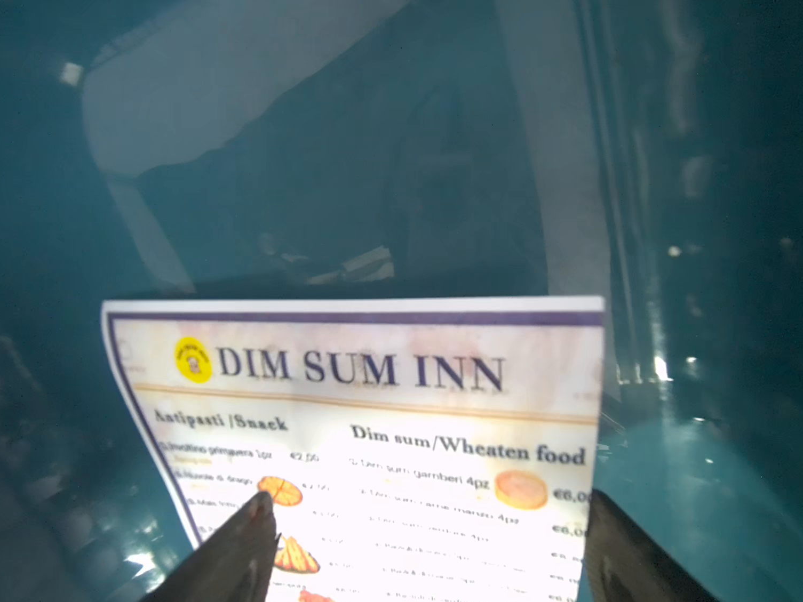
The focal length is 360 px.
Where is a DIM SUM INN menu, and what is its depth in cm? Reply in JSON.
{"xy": [407, 418], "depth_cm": 10.5}
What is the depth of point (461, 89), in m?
0.079
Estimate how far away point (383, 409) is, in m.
0.105
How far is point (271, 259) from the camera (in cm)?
9.7
